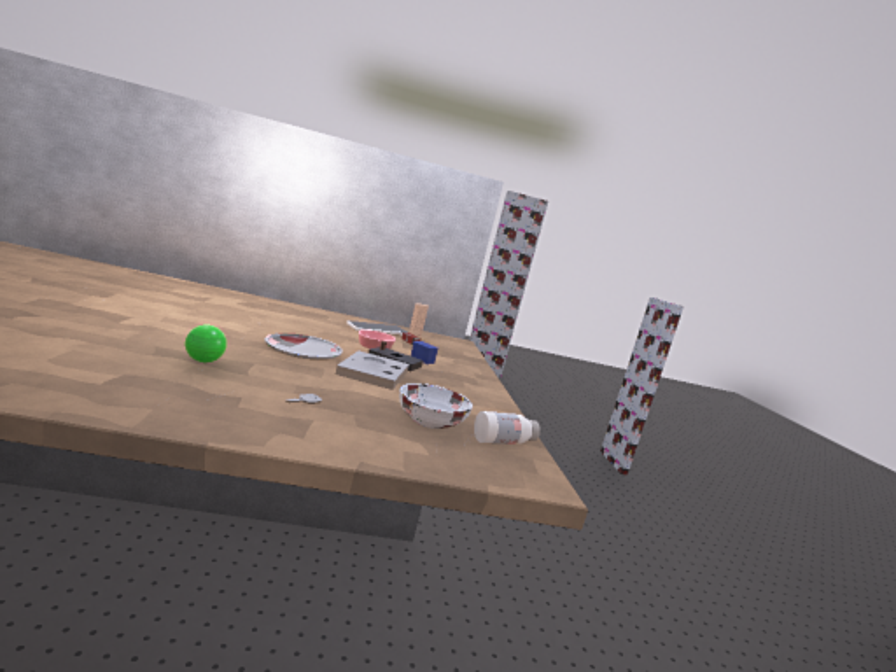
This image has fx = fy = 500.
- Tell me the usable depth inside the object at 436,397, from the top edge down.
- 0.04 m
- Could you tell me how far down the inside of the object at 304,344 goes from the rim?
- 0.01 m
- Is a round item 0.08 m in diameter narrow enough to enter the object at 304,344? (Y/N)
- Y
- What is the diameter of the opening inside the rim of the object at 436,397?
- 0.10 m
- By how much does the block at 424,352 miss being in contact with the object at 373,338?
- 0.04 m
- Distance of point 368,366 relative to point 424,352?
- 0.20 m
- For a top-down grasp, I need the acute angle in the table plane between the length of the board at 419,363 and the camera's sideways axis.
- 22°
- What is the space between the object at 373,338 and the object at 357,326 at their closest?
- 0.08 m
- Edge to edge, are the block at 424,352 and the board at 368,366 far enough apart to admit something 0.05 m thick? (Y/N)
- Y
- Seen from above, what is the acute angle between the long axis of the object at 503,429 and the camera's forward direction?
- 66°
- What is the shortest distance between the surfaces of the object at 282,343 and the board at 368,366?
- 0.02 m
